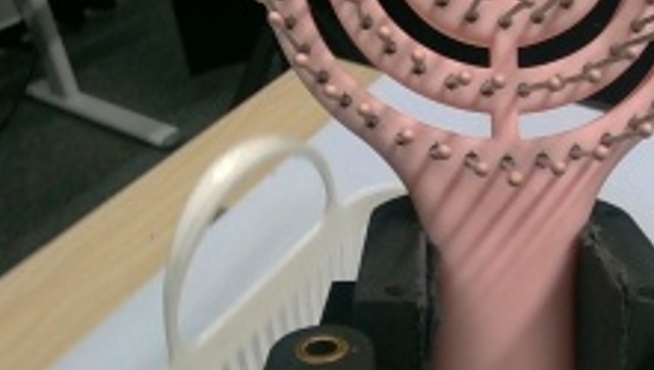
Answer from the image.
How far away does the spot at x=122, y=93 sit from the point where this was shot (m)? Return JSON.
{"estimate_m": 1.86}
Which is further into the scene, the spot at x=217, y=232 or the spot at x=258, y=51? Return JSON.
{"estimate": "spot at x=258, y=51"}
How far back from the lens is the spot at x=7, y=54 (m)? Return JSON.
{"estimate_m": 2.07}
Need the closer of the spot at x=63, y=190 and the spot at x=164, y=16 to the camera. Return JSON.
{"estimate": "spot at x=63, y=190"}
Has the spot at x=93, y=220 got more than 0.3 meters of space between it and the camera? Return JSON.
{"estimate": true}
